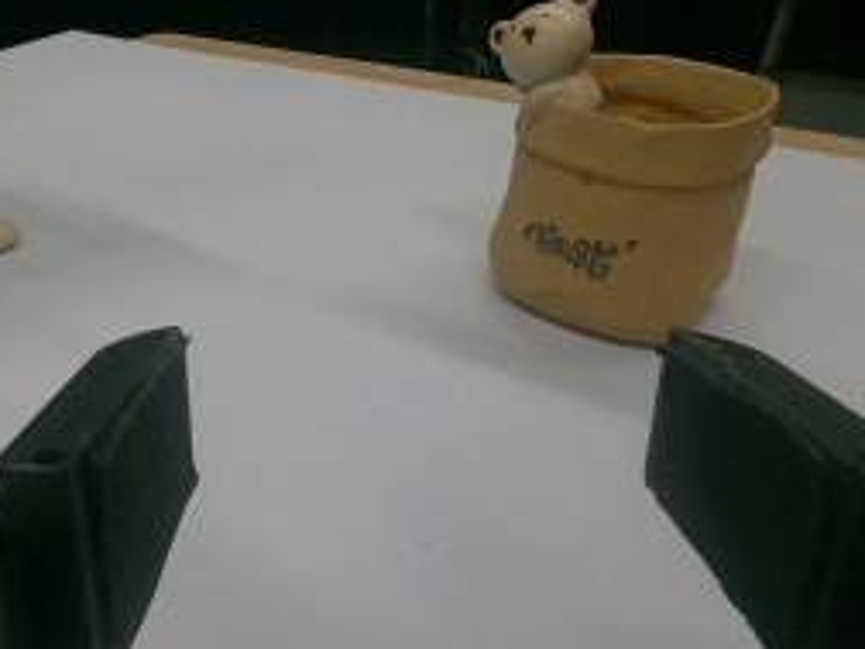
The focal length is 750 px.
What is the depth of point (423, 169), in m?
0.386
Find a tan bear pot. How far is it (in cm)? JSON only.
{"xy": [612, 242], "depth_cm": 23.2}
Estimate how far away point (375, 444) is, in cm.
22.1
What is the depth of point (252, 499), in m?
0.206
